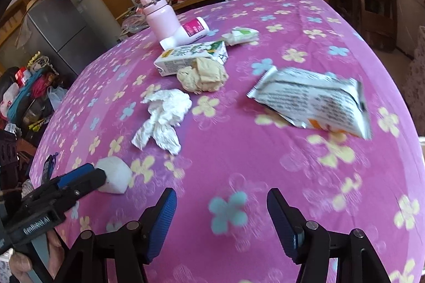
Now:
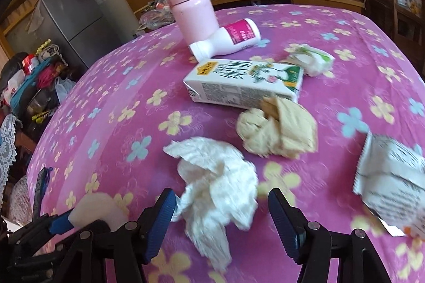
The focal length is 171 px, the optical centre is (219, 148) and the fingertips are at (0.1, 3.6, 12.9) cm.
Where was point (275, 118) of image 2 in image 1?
[195, 68]
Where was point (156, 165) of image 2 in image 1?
[138, 115]
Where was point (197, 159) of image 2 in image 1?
[158, 97]
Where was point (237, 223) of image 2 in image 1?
[176, 117]
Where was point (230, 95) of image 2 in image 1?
[180, 66]
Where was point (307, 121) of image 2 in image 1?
[215, 66]
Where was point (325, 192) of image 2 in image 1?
[235, 105]
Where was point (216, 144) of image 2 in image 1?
[169, 89]
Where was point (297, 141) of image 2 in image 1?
[209, 76]
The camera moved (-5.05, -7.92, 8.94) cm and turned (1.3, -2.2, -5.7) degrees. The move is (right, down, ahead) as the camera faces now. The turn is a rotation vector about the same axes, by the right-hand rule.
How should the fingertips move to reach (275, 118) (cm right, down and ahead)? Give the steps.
Match in image 1: (195, 68)
Lens distortion: too large to triangulate
Estimated depth ≈ 11.4 cm
Right of the camera ≈ 3.9 cm
Down from the camera ≈ -2.1 cm
From the fingertips = (right, down, depth) − fingertips = (3.9, -2.1, 11.4) − (0.1, 3.6, 12.9) = (3.8, -5.7, -1.5) cm
Between the fingers? no
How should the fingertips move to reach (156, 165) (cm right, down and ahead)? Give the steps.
Match in image 1: (138, 115)
Lens distortion: too large to triangulate
Estimated depth ≈ 17.3 cm
Right of the camera ≈ -6.7 cm
Down from the camera ≈ 1.8 cm
From the fingertips = (right, down, depth) − fingertips = (-6.7, 1.8, 17.3) − (0.1, 3.6, 12.9) = (-6.8, -1.8, 4.4) cm
Between the fingers? no
